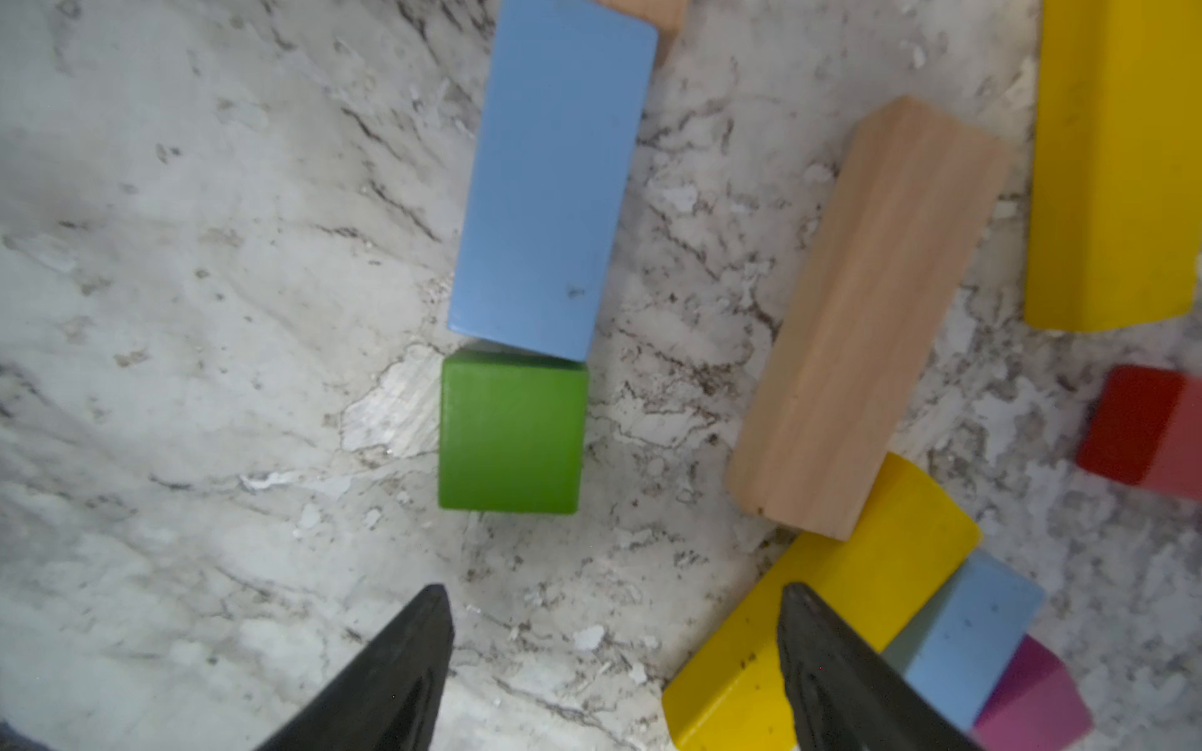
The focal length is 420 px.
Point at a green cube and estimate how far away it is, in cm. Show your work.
Pixel: (511, 433)
Opposite edges: (439, 426), (583, 433)
Apparent size = sqrt((583 - 439)^2 + (433 - 426)^2) = 144 px
Physical size: about 2.9 cm
Distance = focal length * physical size / apparent size = 420 * 2.9 / 144 = 8.5 cm
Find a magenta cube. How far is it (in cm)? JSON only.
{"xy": [1034, 702], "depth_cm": 11.8}
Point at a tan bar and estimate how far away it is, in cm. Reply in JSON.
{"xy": [865, 317], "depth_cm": 9.3}
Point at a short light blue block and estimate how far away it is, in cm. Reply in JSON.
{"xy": [968, 618], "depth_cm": 11.1}
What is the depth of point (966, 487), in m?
0.121
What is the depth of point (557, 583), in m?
0.112
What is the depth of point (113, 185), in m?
0.085
